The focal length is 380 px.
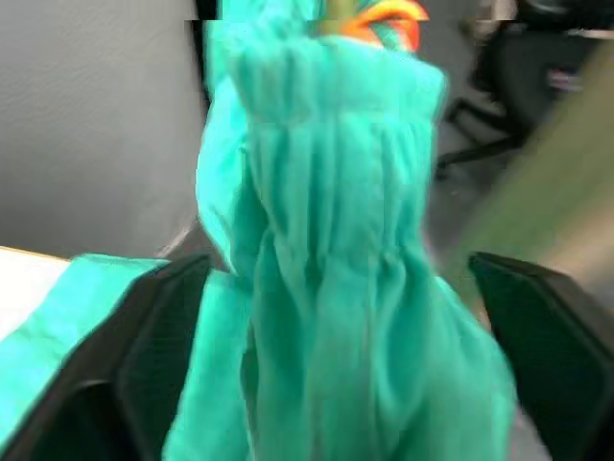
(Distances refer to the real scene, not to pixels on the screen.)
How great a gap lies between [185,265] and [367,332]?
42mm

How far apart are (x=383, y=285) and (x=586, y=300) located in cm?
3.8

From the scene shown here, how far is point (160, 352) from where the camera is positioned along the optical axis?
0.232 feet

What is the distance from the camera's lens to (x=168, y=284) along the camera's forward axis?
0.256 ft

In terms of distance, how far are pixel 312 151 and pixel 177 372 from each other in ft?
0.172

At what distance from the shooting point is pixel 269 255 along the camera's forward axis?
85mm

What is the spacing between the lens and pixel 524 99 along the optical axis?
94.2 cm

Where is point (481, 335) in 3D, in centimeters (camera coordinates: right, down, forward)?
(4.0, 2.4, 8.7)

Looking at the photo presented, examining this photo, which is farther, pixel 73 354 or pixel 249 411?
pixel 249 411

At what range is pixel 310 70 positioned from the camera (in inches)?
2.96

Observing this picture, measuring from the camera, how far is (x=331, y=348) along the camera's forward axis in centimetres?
7.5

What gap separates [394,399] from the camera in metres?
0.074

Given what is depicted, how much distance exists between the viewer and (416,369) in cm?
7.7

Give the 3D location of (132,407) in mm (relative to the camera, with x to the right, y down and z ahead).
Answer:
(-29, 29, 62)

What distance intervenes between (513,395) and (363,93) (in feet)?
0.231

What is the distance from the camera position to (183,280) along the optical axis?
0.082 m

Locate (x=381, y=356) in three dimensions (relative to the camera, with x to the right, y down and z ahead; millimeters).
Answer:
(15, 25, 75)

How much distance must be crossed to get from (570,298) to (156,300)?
0.260 ft
